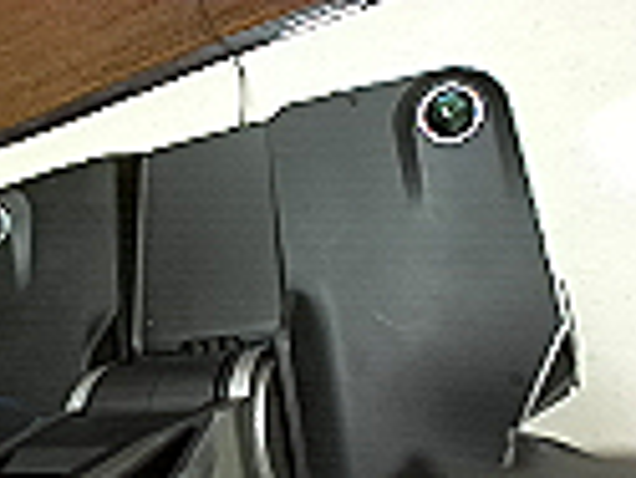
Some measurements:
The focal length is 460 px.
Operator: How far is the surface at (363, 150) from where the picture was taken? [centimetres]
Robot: About 43.2 centimeters.
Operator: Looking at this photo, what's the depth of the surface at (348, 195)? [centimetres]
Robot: Around 42.8 centimeters.
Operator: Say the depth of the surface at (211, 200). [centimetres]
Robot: I'd estimate 49.8 centimeters.
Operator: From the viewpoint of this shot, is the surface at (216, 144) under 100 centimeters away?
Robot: Yes.
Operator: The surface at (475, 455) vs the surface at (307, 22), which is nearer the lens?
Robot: Going with the surface at (475, 455).
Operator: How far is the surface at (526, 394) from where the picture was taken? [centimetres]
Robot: Its depth is about 37.1 centimeters.
